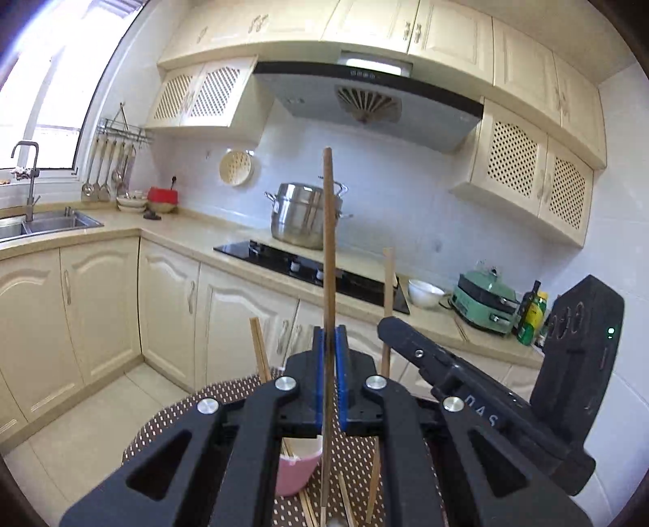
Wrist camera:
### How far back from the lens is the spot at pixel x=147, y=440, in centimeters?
About 22.3 centimeters.

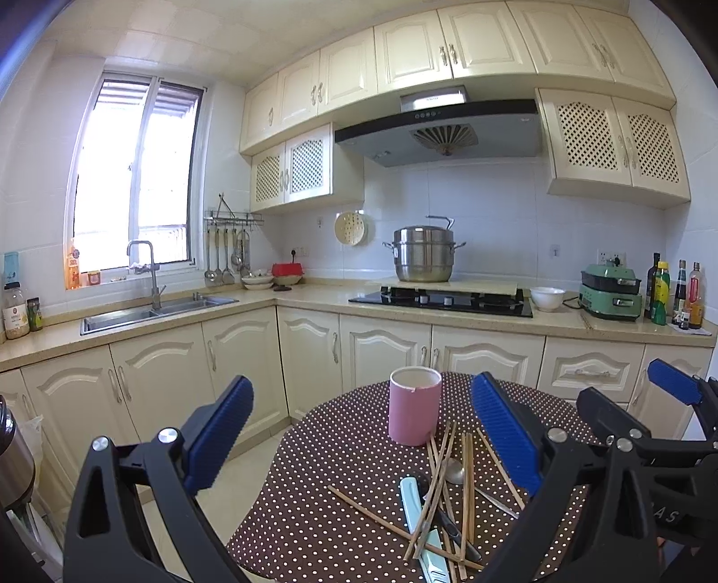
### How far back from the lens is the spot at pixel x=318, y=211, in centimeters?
About 199.0 centimeters.

